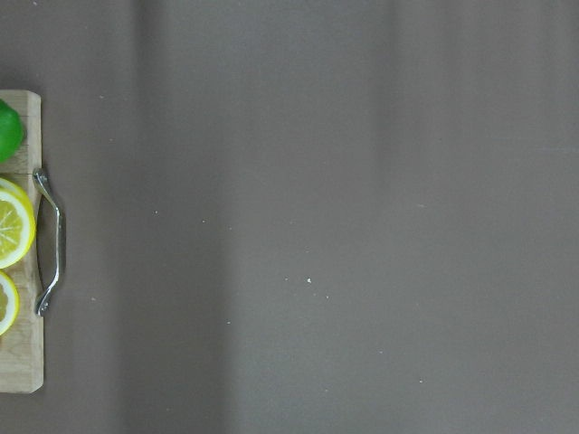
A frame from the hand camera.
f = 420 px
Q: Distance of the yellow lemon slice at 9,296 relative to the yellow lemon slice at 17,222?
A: 6.1 cm
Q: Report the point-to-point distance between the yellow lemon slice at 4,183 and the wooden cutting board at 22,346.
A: 12.8 cm
